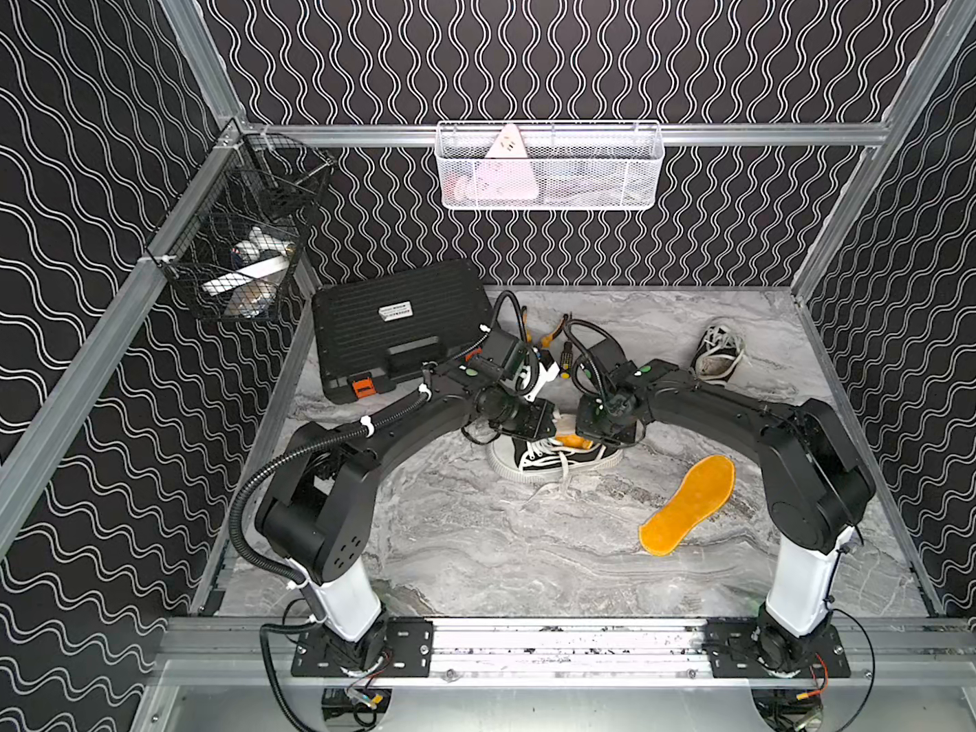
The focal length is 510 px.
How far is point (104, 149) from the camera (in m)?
0.658
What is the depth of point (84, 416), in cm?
58.5
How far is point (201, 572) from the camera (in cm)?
86.9
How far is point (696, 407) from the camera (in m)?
0.605
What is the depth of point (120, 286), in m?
0.682
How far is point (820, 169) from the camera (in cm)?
103.2
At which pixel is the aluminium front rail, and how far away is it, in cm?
(204, 654), 75.6 cm
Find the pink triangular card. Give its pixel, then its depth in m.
(494, 181), 0.896 m
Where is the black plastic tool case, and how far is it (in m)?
(370, 334), 1.057 m
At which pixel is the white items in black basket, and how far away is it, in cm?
(250, 291), 83.9 cm
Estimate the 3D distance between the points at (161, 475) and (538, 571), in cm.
59.1
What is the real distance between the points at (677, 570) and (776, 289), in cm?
73.9
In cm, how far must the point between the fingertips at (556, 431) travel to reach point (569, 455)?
4.8
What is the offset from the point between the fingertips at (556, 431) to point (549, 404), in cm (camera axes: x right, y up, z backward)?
-1.4, 5.7, 9.0
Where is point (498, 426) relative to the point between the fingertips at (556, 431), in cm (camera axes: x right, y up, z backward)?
-9.2, 2.5, 10.5
